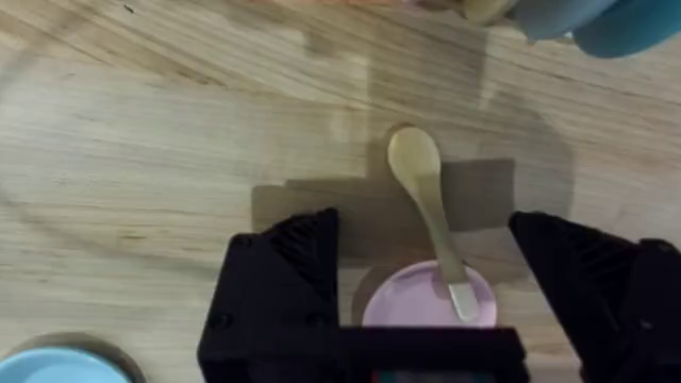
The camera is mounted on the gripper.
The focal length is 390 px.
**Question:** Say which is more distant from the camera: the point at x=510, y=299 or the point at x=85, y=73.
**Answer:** the point at x=510, y=299

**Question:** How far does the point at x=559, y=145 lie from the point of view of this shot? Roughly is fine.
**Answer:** about 8 in

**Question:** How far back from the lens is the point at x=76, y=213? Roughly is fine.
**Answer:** about 7 in

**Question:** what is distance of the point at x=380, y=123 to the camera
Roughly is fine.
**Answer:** about 8 in

